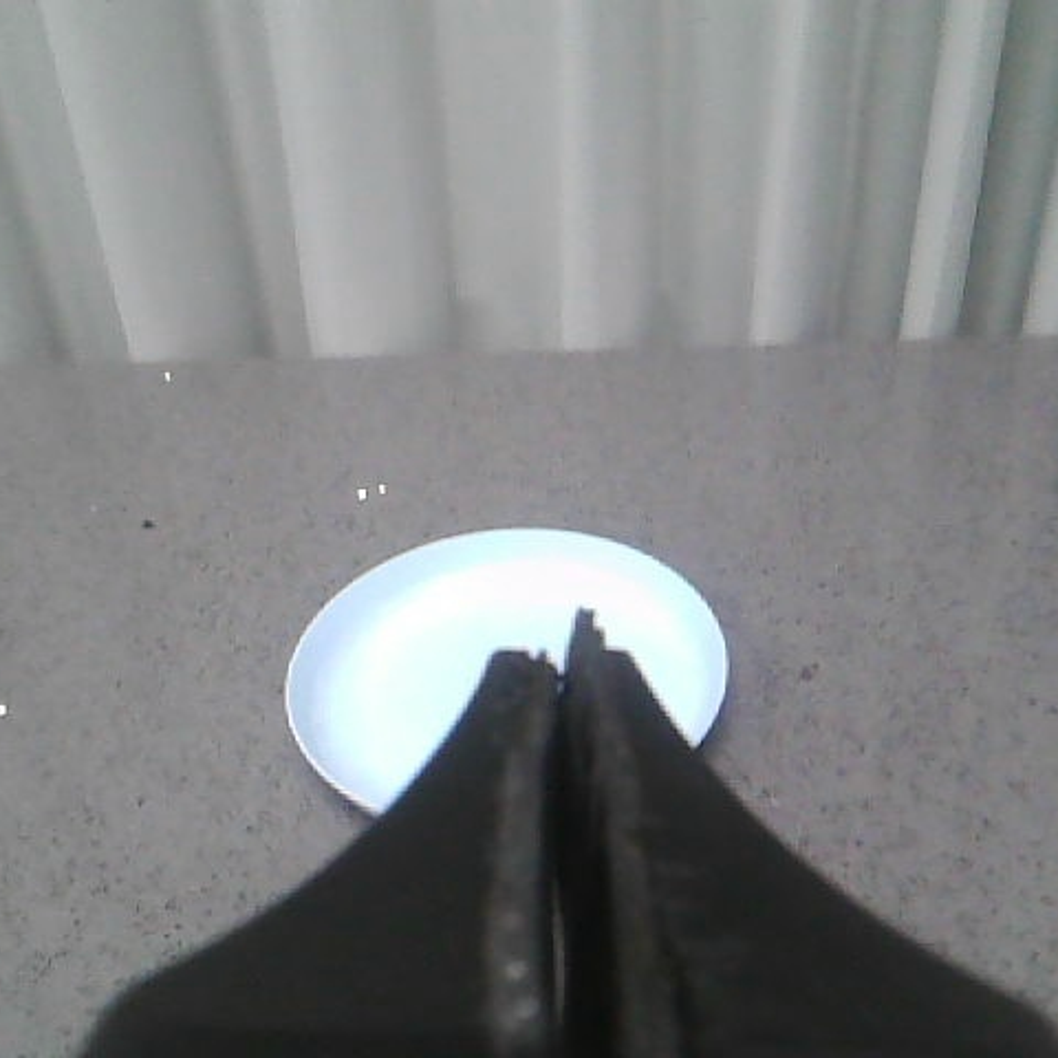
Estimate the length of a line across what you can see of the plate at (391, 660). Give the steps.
True size ≈ 18.2 cm
Edges: (287, 700), (710, 612)
Size in the image = √((710 − 287)² + (700 − 612)²) = 432 px
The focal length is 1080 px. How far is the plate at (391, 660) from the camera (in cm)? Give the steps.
Depth = focal length × true size ÷ size in the image = 1080 × 18.2 ÷ 432 = 45.5 cm
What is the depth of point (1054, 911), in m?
0.363
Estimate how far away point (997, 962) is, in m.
0.349
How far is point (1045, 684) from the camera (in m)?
0.452
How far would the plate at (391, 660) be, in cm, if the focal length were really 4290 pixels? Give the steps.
Depth = focal length × true size ÷ size in the image = 4290 × 18.2 ÷ 432 = 180.7 cm
